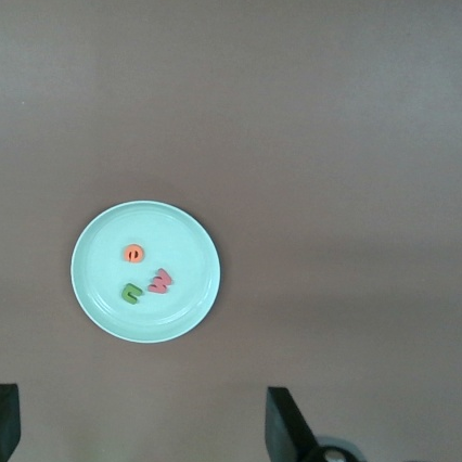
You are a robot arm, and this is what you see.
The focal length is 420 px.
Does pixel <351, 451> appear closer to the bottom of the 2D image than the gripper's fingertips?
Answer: Yes.
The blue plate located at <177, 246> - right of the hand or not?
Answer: yes
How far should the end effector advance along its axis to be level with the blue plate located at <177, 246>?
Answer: Close to 40.5 centimetres.
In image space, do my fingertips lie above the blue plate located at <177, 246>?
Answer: No.
